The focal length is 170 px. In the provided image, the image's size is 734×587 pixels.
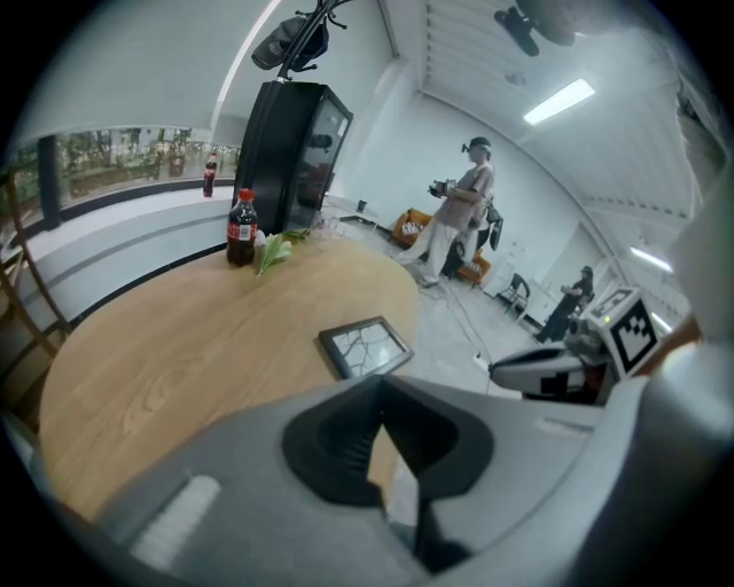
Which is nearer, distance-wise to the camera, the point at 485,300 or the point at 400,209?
the point at 485,300

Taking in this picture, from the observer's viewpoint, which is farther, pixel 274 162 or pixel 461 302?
pixel 461 302

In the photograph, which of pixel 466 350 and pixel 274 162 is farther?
pixel 466 350

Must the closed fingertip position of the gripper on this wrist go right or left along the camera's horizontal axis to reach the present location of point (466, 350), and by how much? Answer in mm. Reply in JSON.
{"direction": "right", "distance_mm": 696}

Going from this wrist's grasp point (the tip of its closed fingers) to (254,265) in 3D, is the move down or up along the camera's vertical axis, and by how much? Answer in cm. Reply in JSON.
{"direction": "up", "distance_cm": 10.2}

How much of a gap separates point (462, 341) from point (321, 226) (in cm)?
131.8

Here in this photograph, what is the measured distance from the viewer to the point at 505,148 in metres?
1.980

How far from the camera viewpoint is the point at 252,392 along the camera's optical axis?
16.0 cm

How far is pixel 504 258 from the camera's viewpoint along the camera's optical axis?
266.2 cm

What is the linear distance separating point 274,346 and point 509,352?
6.795 ft

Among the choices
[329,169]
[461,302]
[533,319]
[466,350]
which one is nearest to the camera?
[329,169]

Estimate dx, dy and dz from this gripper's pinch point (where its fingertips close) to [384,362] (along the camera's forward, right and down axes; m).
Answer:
(0.163, 0.009, 0.072)

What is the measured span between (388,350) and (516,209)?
3524 mm

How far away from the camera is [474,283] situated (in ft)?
8.567

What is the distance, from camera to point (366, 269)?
54.5 centimetres

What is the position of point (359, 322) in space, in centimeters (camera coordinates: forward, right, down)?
(32.5, -2.9, 6.8)

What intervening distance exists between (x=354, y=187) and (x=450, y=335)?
210.8cm

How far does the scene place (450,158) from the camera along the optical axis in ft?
7.530

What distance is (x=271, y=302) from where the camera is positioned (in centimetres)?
28.2

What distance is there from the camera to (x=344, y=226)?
70.08 inches

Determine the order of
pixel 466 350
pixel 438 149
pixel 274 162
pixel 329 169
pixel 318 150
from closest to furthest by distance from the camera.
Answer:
pixel 274 162 → pixel 318 150 → pixel 329 169 → pixel 466 350 → pixel 438 149

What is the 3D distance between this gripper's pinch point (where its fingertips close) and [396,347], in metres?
0.214

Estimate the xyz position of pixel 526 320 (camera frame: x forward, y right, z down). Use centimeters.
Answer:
(281.7, 310.6, 67.8)

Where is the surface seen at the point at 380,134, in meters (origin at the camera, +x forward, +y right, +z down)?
(1.853, 0.074, -2.034)

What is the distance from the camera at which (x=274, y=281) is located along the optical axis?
32.8 cm

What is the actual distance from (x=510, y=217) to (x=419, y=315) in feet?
9.004

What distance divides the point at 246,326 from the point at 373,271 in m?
0.406
